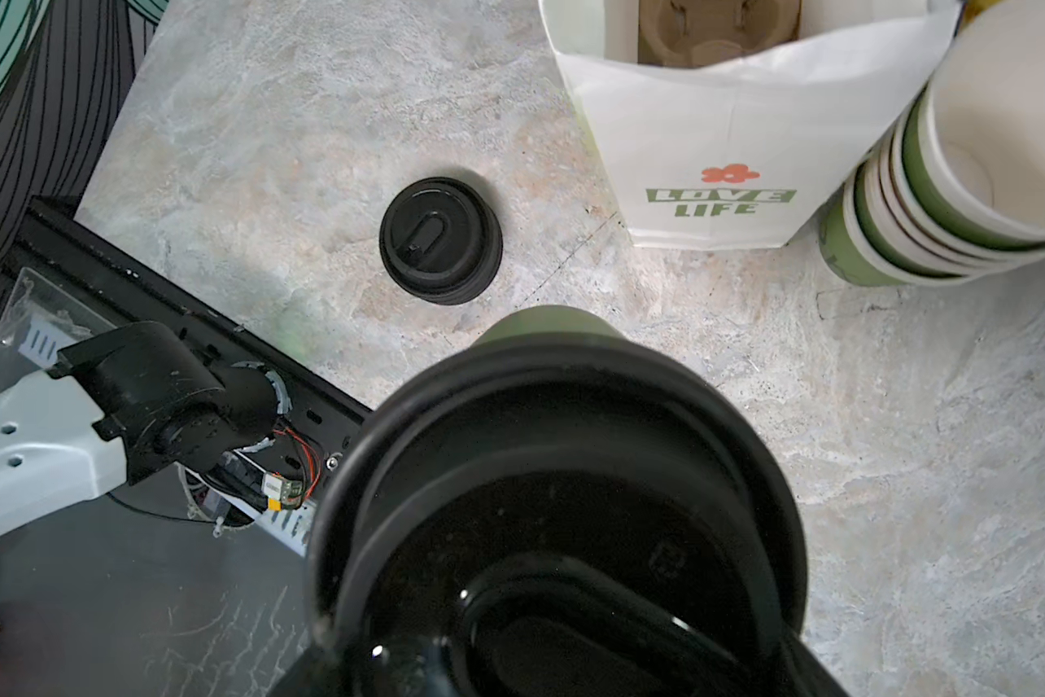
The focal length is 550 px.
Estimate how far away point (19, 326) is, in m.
0.52
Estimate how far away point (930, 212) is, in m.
0.23
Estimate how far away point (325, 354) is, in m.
0.46
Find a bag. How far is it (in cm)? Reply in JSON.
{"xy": [729, 143], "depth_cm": 21.7}
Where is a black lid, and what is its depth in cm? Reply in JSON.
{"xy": [442, 242], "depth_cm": 40.5}
